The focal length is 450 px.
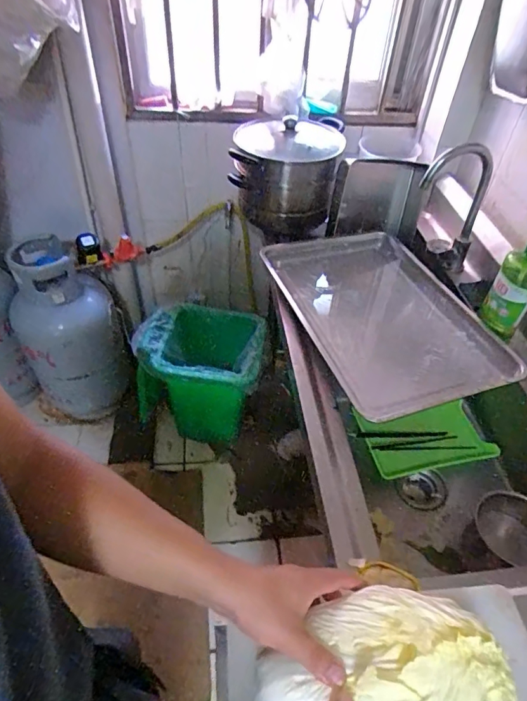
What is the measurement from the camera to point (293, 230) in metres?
1.311

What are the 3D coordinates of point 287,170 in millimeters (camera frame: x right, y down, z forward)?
(62, -460, 1187)

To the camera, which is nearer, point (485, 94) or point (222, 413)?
point (485, 94)

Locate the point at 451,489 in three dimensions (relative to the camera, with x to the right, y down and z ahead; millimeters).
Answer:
(418, 312, 992)

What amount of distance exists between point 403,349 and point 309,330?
0.710 ft

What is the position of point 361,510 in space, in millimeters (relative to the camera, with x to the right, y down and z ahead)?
(166, 273, 757)

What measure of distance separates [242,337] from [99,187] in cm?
70.3

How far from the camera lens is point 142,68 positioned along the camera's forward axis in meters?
1.440

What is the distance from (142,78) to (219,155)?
1.038 feet

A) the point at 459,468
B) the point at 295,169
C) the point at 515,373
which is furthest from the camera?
the point at 295,169

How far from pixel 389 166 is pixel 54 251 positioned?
3.550 ft

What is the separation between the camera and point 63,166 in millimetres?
1549

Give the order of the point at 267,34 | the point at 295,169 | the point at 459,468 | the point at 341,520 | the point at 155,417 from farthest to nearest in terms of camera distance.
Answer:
the point at 155,417
the point at 267,34
the point at 295,169
the point at 459,468
the point at 341,520

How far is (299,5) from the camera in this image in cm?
129.3

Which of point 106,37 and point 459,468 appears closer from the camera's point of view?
point 459,468

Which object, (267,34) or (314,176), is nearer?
(314,176)

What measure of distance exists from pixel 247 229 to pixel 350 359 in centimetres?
89.7

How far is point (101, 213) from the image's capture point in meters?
1.614

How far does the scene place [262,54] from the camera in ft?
4.580

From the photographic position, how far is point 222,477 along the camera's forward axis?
1.669 m

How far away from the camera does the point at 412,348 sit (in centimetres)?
101.6

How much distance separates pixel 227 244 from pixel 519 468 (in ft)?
4.109

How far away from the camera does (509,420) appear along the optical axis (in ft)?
3.240
